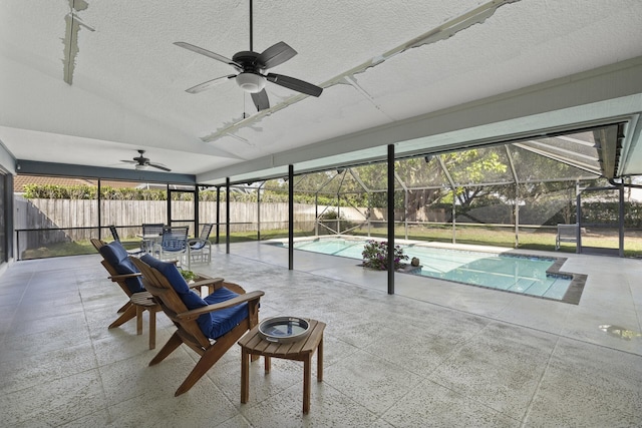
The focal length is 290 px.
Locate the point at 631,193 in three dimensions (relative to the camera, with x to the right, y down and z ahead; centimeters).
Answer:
(849, -55, 800)

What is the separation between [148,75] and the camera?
13.0 feet

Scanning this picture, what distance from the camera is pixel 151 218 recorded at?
386 inches

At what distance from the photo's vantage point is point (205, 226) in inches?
302

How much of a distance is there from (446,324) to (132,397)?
113 inches

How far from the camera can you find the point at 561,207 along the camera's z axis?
28.4 feet

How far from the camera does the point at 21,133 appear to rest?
15.6 ft

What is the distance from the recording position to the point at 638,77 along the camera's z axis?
95.3 inches

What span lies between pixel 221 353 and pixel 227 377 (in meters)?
0.24

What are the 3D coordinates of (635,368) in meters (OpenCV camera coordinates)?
(2.44, 1.20, 2.27)

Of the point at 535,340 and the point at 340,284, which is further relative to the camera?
the point at 340,284

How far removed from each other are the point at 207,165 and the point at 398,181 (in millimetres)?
6624

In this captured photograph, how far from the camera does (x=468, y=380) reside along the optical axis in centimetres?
210

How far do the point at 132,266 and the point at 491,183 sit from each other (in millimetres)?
9774

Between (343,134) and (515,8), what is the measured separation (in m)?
2.97

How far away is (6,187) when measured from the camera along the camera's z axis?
645 centimetres

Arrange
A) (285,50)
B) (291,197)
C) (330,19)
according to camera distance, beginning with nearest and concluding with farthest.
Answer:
(285,50) < (330,19) < (291,197)

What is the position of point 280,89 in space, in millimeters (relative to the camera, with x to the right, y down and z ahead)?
(-534, -1636, 3844)

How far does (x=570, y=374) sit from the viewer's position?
2.18 meters

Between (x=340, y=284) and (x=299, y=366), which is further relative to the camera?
(x=340, y=284)

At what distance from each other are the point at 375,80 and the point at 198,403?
3.35 m

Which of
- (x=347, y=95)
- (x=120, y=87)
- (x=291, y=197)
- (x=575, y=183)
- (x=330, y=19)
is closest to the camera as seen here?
(x=330, y=19)

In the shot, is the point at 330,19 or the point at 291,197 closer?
the point at 330,19
